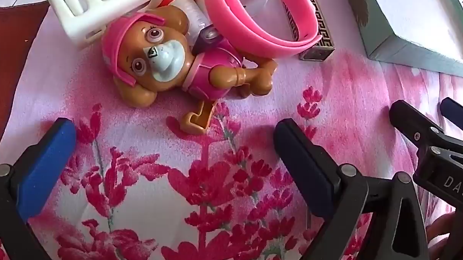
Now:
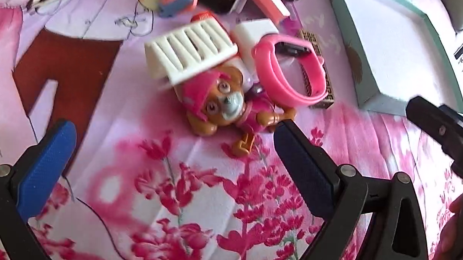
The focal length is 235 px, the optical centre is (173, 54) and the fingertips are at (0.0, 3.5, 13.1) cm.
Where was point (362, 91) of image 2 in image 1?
[369, 36]
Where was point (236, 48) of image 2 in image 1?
out of view
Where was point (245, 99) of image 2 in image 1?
[192, 51]
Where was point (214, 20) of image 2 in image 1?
out of view
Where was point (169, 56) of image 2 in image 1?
out of view
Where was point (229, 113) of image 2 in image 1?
[162, 72]
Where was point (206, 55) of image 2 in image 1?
out of view
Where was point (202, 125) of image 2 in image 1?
[132, 93]
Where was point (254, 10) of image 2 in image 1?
out of view
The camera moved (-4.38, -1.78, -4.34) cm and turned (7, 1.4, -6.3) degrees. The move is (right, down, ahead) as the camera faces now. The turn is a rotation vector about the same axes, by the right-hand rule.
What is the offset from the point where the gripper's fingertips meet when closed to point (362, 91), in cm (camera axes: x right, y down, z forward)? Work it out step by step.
In image 1: (369, 36)
Lens distortion: too large to triangulate
Depth ~ 17.5 cm
Right of the camera ~ 18.7 cm
Down from the camera ~ 3.6 cm
Offset = (right, down, depth) - fingertips = (18.7, 3.6, 17.5) - (0.0, 3.5, 13.1) = (18.7, 0.1, 4.4) cm
If I closed now, would that point be between the fingertips? no
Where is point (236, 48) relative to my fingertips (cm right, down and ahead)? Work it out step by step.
In image 1: out of view, so can't triangulate
Depth ~ 15.1 cm
Right of the camera ~ 4.2 cm
Down from the camera ~ -0.4 cm
Offset = (right, down, depth) - fingertips = (4.2, -0.4, 15.1) - (0.0, 3.5, 13.1) = (4.2, -3.9, 2.0) cm
If I closed now, would that point be between the fingertips? no
